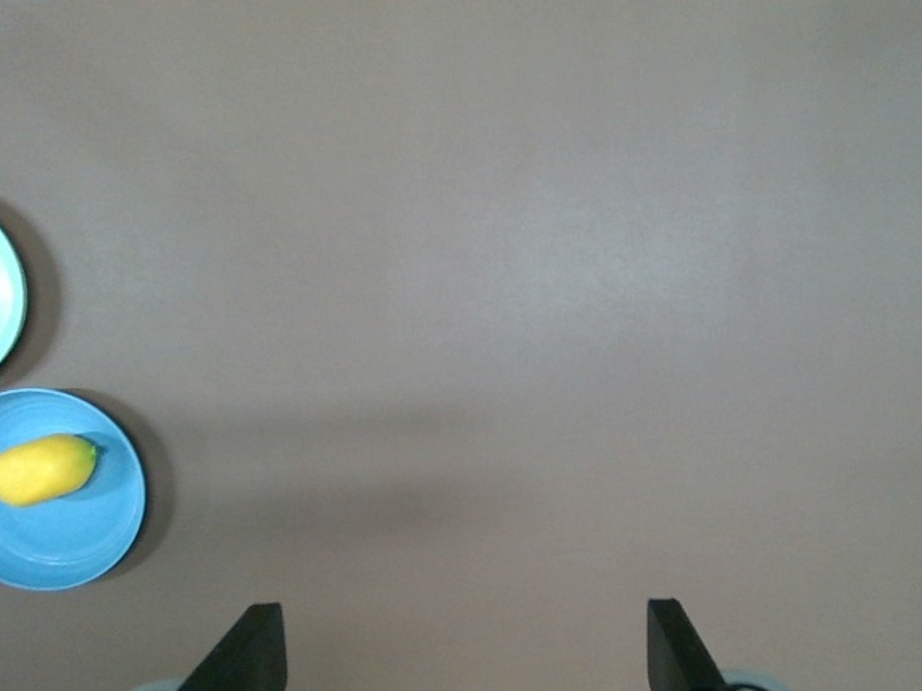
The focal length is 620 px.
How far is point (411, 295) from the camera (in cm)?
59.9
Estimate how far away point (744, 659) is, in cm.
64.4
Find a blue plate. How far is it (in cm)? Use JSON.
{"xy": [61, 542], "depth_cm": 61.3}
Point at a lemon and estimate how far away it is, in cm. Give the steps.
Position in the image: (39, 470)
Endpoints: (35, 439), (53, 497)
Span in pixels = sqrt((53 - 35)^2 + (497 - 439)^2) = 61 px
Real span ≈ 5.5 cm
Distance from the camera = focal length * real span / span in pixels = 620 * 5.5 / 61 = 55.9 cm
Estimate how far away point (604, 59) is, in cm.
57.7
